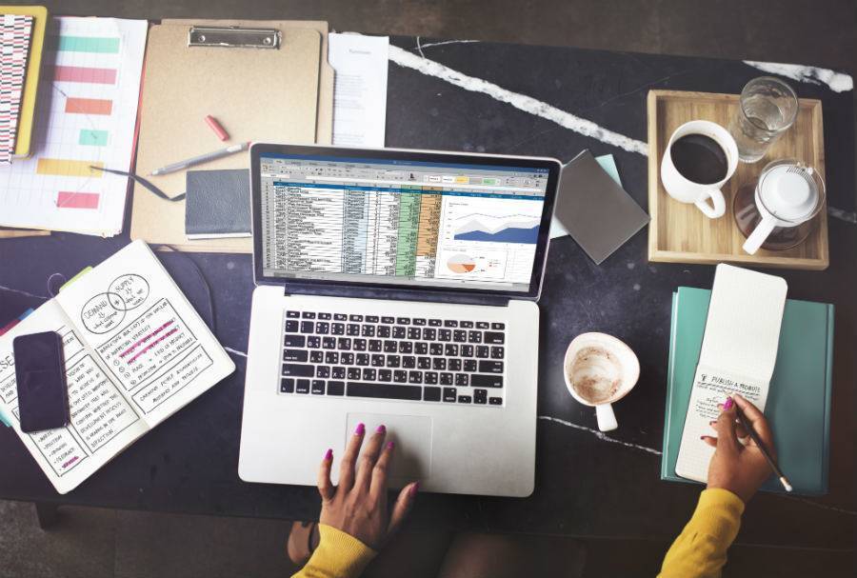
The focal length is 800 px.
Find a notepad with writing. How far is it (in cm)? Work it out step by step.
Location: (732, 356)
Edges: (688, 478), (761, 274)
Size in the image = √((761 − 688)² + (478 − 274)²) = 217 px
Actual size ≈ 27.0 cm
Distance = focal length × actual size ÷ size in the image = 800 × 27.0 ÷ 217 = 99.5 cm
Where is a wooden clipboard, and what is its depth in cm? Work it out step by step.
Location: (231, 100)
Edges: (130, 235), (311, 22)
Size in the image = √((311 − 130)² + (235 − 22)²) = 280 px
Actual size ≈ 37.2 cm
Distance = focal length × actual size ÷ size in the image = 800 × 37.2 ÷ 280 = 106.3 cm
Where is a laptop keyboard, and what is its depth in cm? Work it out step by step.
Location: (394, 358)
Edges: (284, 352), (505, 364)
Size in the image = √((505 − 284)² + (364 − 352)²) = 221 px
Actual size ≈ 27.2 cm
Distance = focal length × actual size ÷ size in the image = 800 × 27.2 ÷ 221 = 98.5 cm
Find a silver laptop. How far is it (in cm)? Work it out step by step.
Location: (395, 312)
Edges: (395, 149), (395, 484)
Size in the image = 484 − 149 = 335 px
Actual size ≈ 40.7 cm
Distance = focal length × actual size ÷ size in the image = 800 × 40.7 ÷ 335 = 97.2 cm
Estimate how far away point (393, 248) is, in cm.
96.1
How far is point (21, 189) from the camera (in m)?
1.052
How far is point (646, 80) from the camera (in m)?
1.097
